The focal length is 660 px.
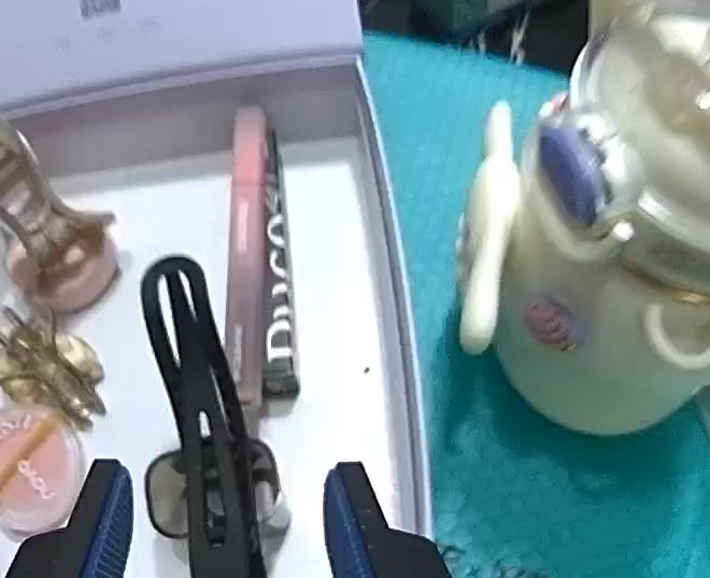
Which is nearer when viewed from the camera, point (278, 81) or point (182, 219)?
point (278, 81)

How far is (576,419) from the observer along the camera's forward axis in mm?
240

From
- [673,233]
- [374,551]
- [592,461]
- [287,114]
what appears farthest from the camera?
[287,114]

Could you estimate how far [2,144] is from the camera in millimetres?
200

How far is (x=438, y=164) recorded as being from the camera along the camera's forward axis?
31.5cm

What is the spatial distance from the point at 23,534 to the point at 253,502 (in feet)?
0.386

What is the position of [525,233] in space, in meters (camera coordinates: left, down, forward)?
(-0.050, -0.016, 0.190)

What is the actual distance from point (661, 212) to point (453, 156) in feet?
0.597

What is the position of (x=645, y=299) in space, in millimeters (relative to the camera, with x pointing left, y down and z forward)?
(-76, 2, 161)

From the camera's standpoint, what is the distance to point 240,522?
7.40 inches

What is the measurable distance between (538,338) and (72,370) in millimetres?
184

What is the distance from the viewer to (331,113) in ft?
0.996

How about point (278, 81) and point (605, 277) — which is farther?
point (278, 81)

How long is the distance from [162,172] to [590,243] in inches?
8.97

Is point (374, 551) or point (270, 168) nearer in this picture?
point (374, 551)

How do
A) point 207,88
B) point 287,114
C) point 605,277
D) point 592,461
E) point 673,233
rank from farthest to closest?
point 287,114
point 207,88
point 592,461
point 605,277
point 673,233

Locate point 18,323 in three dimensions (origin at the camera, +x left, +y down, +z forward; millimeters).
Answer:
(152, 16, 273)

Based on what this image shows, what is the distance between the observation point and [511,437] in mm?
260

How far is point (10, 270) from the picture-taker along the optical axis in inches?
10.71

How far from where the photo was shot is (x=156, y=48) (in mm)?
266

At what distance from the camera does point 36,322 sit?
0.282 m

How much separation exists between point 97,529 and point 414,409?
135 millimetres

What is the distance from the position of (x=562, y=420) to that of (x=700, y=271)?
0.374 ft
